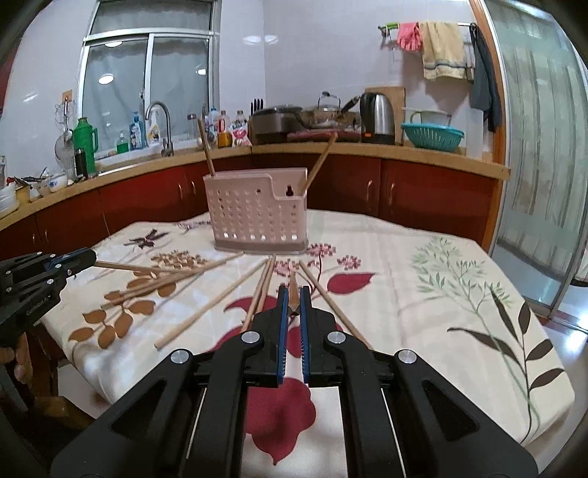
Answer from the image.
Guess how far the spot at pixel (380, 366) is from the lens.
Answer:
6.8 cm
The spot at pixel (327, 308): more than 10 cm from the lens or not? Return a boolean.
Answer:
true
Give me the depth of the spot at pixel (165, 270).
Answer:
36.7 cm
